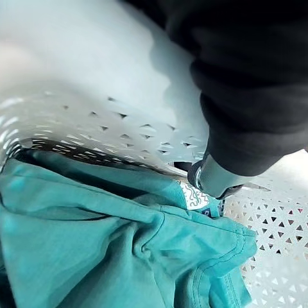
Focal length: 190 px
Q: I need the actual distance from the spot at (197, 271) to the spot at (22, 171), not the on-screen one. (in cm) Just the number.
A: 17.0
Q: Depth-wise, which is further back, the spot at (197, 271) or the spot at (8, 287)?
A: spot at (197, 271)
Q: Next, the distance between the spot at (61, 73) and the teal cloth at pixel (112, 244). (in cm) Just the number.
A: 10.8
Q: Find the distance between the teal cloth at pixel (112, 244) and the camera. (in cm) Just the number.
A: 13.4
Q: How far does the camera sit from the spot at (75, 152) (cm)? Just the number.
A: 17.0
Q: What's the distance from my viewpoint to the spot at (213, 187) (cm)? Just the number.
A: 11.1
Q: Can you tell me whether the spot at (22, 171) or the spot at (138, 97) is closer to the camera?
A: spot at (138, 97)
